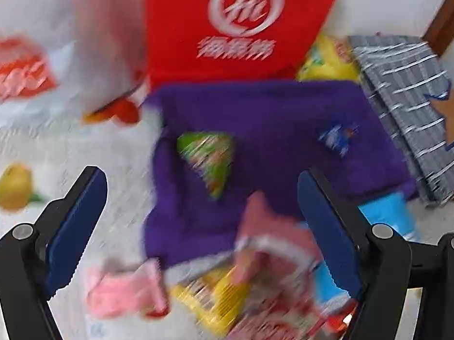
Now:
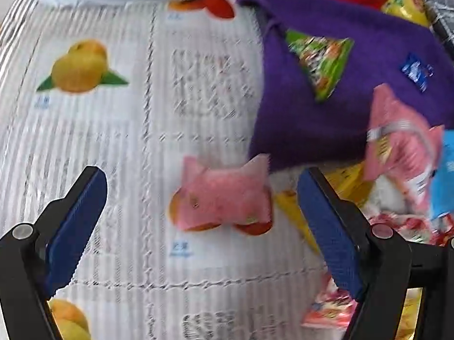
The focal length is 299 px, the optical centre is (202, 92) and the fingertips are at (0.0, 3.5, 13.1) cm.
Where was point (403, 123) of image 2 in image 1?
[266, 236]
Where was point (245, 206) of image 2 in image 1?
[139, 301]
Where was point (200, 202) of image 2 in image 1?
[102, 299]
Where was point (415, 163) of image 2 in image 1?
[285, 266]
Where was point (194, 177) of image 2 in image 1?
[95, 282]
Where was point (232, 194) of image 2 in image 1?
[127, 294]
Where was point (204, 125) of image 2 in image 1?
[109, 233]
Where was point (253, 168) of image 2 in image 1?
[144, 271]
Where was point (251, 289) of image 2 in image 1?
out of view
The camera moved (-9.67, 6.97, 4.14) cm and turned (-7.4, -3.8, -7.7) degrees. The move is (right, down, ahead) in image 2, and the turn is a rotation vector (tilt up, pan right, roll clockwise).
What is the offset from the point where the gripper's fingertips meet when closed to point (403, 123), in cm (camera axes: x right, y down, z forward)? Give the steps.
Same point in image 1: (266, 236)
Lens distortion: too large to triangulate
Depth by eye ≈ 17.7 cm
Right of the camera ≈ 14.4 cm
Down from the camera ≈ 2.2 cm
From the fingertips = (right, down, depth) − fingertips = (14.4, 2.2, 17.7) − (0.0, 3.5, 13.1) = (14.4, -1.3, 4.6) cm
Between the fingers? no
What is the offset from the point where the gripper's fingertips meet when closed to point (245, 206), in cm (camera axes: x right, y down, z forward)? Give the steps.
Same point in image 1: (139, 301)
Lens distortion: too large to triangulate
Depth by eye ≈ 20.4 cm
Right of the camera ≈ 3.2 cm
Down from the camera ≈ 8.3 cm
From the fingertips = (right, down, depth) − fingertips = (3.2, 8.3, 20.4) − (0.0, 3.5, 13.1) = (3.2, 4.8, 7.3) cm
Between the fingers? no
